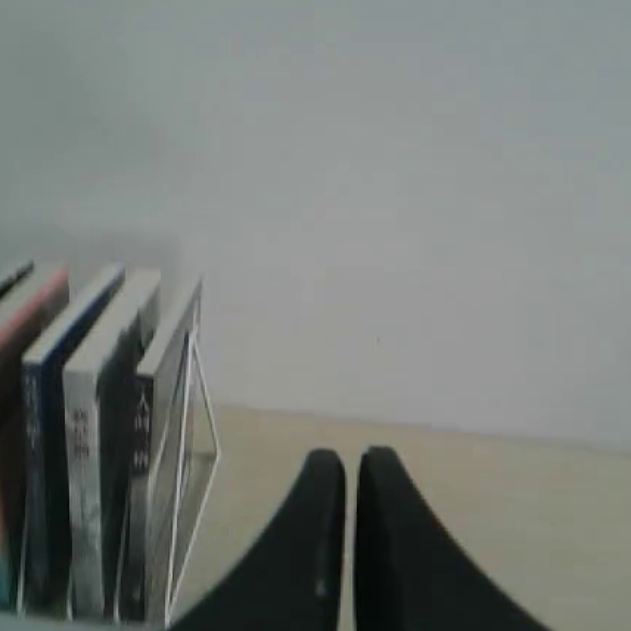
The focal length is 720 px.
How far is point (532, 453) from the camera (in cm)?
70.6
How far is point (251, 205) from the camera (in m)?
0.64
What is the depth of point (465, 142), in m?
0.59
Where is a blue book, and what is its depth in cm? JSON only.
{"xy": [46, 426], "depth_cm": 42.9}
